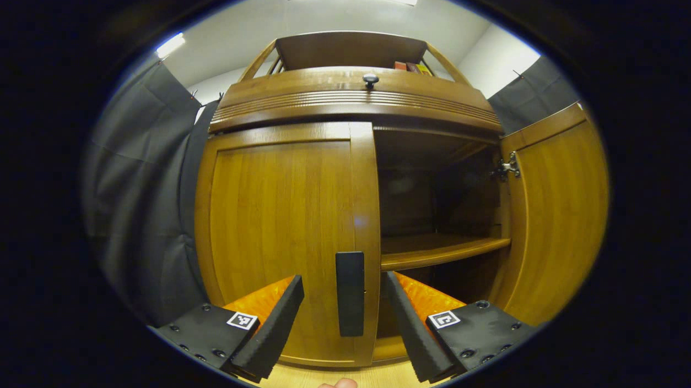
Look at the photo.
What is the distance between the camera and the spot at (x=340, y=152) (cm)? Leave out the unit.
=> 23.4
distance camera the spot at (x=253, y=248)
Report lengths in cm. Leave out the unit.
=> 20.4
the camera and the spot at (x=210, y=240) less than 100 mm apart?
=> No
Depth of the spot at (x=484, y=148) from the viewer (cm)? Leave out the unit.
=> 28.6
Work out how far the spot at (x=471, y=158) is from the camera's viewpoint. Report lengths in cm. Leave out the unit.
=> 34.5
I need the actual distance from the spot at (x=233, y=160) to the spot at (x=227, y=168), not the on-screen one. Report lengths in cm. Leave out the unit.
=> 1.5
